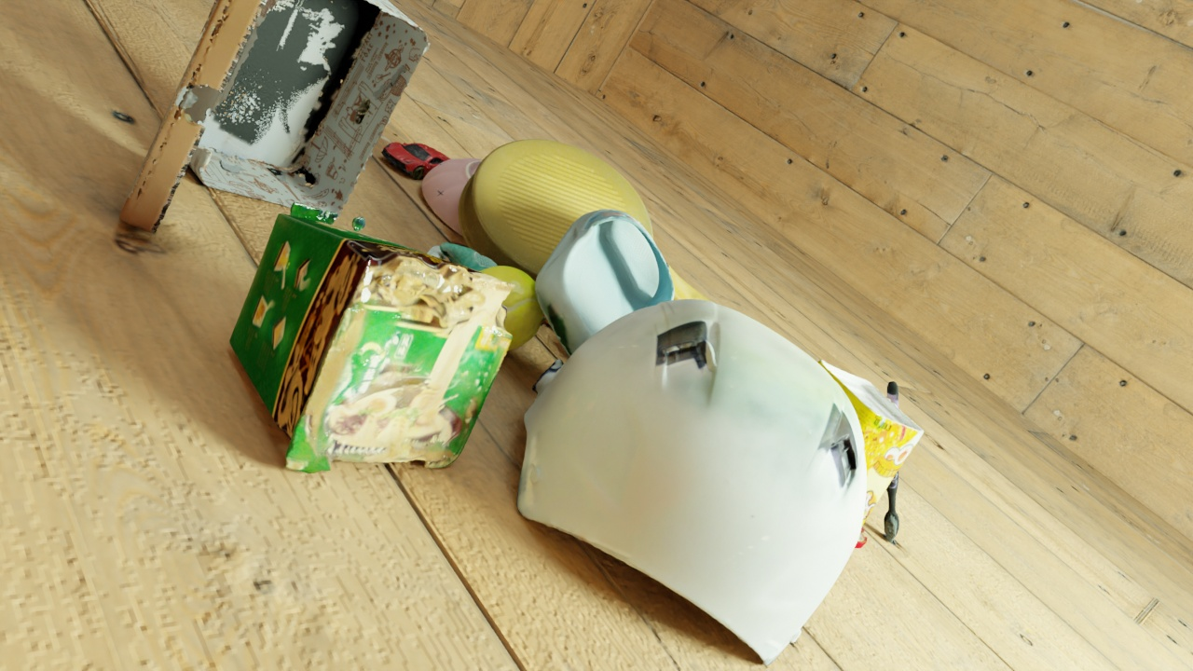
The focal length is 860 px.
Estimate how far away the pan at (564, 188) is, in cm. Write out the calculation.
Edge pixels: (457, 209), (648, 209)
Real span ≈ 19.8 cm
Span in pixels = 648 − 457 = 191 px
Depth = focal length × real span ÷ span in pixels = 860 × 19.8 ÷ 191 = 89.2 cm
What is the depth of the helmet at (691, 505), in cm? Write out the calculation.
Edge pixels: (536, 383), (843, 570)
Real span ≈ 23.2 cm
Span in pixels = √((843 − 536)² + (570 − 383)²) = 359 px
Depth = focal length × real span ÷ span in pixels = 860 × 23.2 ÷ 359 = 55.6 cm
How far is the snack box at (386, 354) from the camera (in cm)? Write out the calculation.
Edge pixels: (239, 312), (483, 404)
Real span ≈ 14.0 cm
Span in pixels = √((483 − 239)² + (404 − 312)²) = 261 px
Depth = focal length × real span ÷ span in pixels = 860 × 14.0 ÷ 261 = 46.1 cm
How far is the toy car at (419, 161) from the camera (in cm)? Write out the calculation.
Edge pixels: (381, 153), (448, 158)
Real span ≈ 7.7 cm
Span in pixels = √((448 − 381)² + (158 − 153)²) = 67 px
Depth = focal length × real span ÷ span in pixels = 860 × 7.7 ÷ 67 = 98.8 cm
